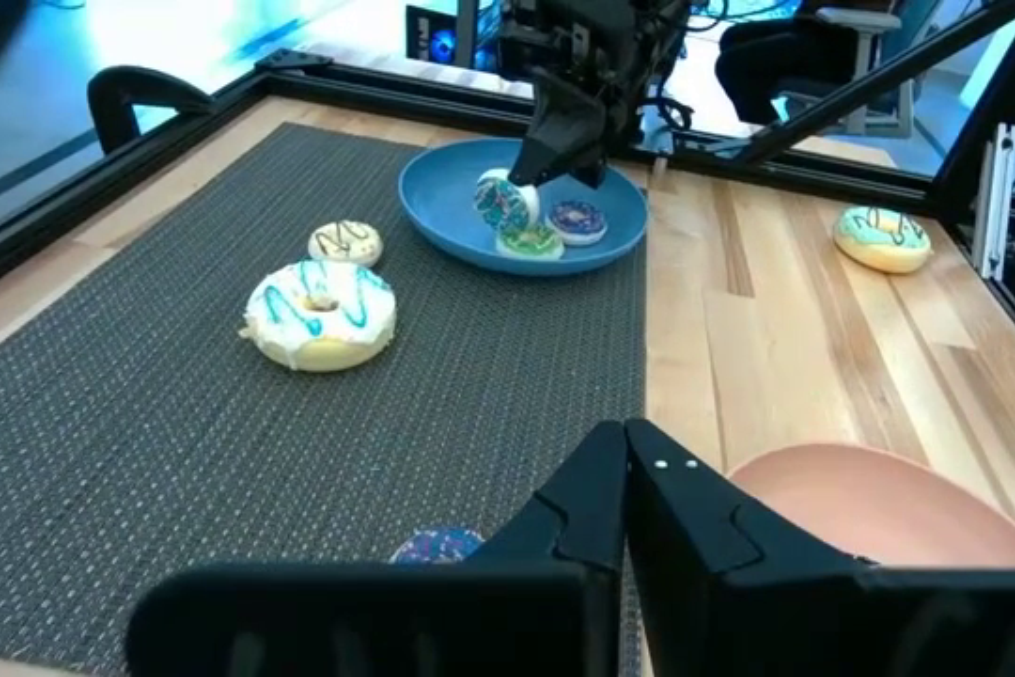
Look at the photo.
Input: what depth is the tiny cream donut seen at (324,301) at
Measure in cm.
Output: I'd say 35.7 cm.
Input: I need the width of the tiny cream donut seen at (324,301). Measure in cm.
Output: 8.4 cm or so.
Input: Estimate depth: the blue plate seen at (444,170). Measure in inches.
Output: Somewhere near 20.9 in.
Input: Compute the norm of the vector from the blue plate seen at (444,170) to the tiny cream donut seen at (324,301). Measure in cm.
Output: 21.9 cm or so.
